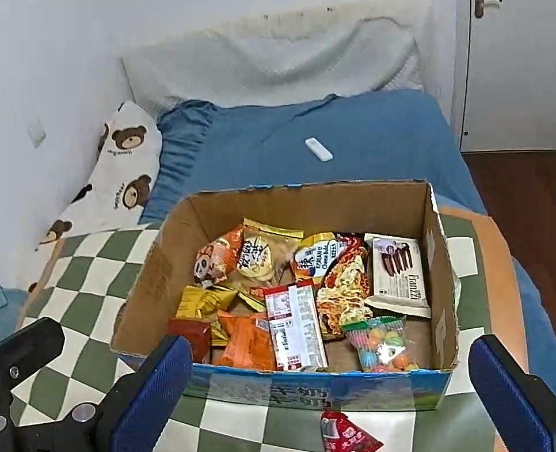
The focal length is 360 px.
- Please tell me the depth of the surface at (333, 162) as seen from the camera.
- 126.1 centimetres
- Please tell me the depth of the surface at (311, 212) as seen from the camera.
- 47.4 centimetres
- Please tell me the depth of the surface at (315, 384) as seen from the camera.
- 28.1 centimetres
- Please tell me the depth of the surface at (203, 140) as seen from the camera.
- 152.1 centimetres
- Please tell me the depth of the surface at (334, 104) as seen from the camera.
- 154.9 centimetres
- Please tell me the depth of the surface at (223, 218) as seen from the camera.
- 51.0 centimetres
